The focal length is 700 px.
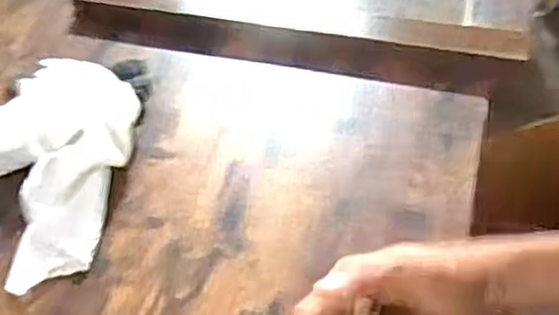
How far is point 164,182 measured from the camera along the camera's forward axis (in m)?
0.756

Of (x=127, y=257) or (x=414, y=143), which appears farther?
(x=414, y=143)

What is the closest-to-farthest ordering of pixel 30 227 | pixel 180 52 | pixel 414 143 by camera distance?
pixel 30 227 → pixel 414 143 → pixel 180 52

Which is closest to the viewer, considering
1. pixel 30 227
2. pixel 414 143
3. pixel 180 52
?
pixel 30 227

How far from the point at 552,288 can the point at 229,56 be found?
0.525 metres

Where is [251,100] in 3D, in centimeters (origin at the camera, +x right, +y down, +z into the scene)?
(-3.3, -6.6, 82.1)

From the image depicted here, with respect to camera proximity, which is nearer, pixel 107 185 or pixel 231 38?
pixel 107 185

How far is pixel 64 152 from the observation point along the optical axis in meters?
0.715

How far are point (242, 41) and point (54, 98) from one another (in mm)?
249

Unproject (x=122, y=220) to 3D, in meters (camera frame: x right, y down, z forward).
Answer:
(-0.164, 0.066, 0.723)

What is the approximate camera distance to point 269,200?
0.743 m

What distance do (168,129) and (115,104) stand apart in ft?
0.229

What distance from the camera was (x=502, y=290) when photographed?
0.432m

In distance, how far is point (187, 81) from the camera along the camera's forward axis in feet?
2.749

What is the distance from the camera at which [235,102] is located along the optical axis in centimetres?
81.8

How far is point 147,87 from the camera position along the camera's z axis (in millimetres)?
827

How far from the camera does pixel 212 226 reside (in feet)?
2.355

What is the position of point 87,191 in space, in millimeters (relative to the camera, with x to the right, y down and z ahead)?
(-201, 36, 720)

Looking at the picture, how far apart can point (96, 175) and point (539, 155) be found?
98.3 cm

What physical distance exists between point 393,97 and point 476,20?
0.156 m

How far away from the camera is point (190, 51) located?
2.845 ft

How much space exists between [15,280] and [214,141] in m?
0.261
